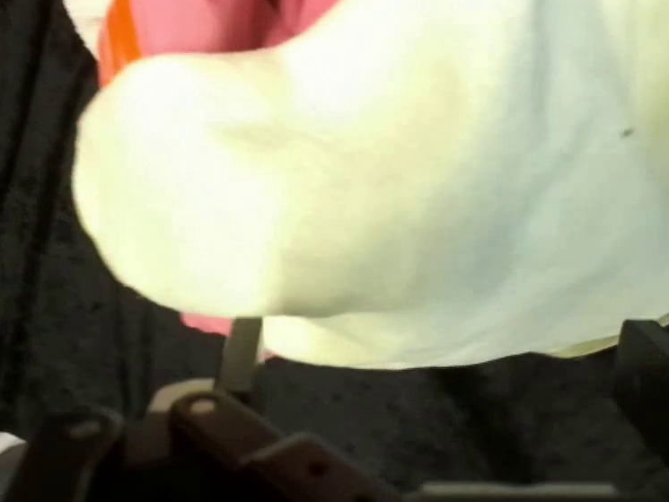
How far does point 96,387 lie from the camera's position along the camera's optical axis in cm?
45.5

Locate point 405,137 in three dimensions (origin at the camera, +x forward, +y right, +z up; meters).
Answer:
(0.181, 0.019, 0.031)

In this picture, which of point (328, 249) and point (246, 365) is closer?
point (246, 365)

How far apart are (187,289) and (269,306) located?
0.025 metres

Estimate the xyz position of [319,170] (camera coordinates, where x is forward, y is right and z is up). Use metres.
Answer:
(0.177, -0.004, 0.022)

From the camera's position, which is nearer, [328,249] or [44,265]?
[328,249]

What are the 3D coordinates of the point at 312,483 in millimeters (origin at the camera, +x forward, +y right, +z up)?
(88, -3, -31)

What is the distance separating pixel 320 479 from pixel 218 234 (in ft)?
0.328

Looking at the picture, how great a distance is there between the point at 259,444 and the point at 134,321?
13.44 inches

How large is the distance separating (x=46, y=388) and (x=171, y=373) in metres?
0.117

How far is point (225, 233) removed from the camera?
177mm

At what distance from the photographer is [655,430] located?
0.471 ft

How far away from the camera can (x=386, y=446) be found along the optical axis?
38.3 centimetres

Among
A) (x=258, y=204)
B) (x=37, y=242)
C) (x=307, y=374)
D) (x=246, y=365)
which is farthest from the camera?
(x=37, y=242)

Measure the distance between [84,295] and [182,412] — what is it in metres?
0.344

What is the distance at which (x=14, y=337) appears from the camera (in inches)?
18.24

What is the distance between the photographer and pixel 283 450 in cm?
9.5

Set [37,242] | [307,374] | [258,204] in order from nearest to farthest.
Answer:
[258,204] < [307,374] < [37,242]

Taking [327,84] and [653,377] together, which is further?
[327,84]

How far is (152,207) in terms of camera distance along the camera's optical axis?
0.184 metres

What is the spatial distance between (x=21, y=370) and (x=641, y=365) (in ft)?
1.457

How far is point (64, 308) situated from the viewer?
44.0 cm

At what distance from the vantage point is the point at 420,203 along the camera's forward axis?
18.5 centimetres
